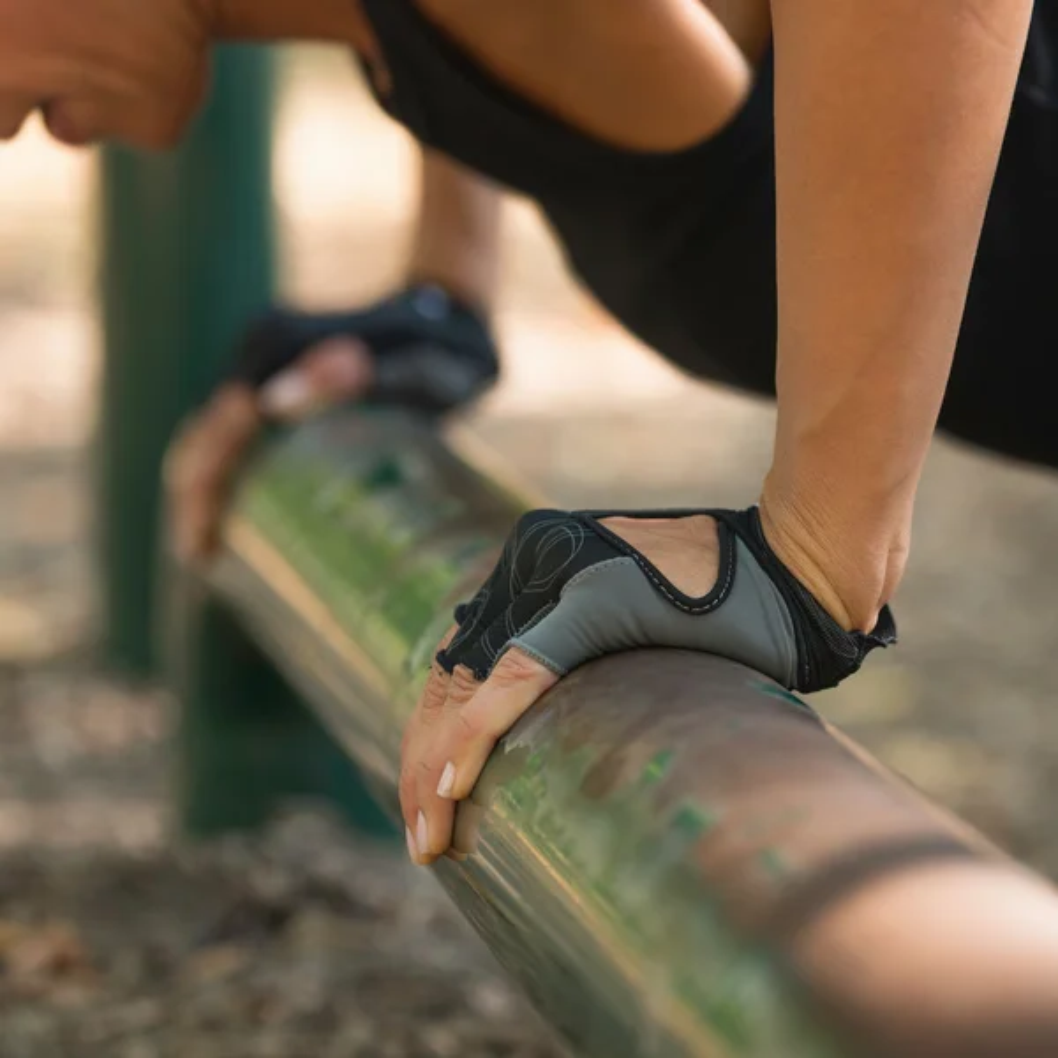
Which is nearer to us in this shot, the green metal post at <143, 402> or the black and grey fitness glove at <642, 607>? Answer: The black and grey fitness glove
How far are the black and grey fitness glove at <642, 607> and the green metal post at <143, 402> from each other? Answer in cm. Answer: About 85.9 centimeters
